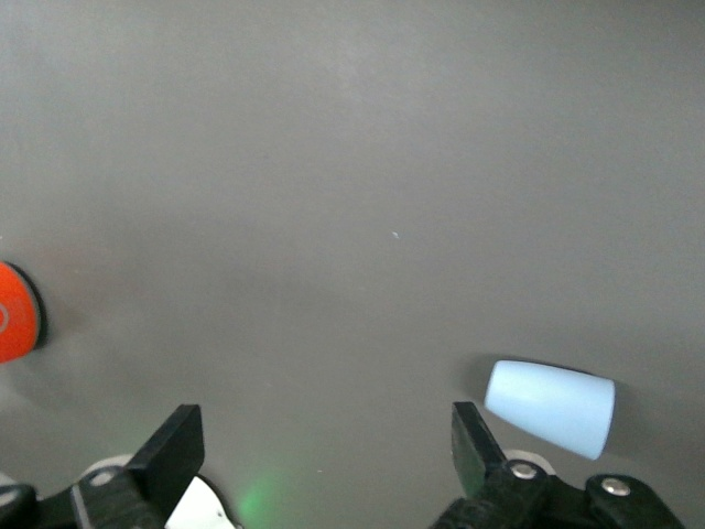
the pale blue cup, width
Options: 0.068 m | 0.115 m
0.068 m

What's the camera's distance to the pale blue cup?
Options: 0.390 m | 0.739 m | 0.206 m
0.390 m

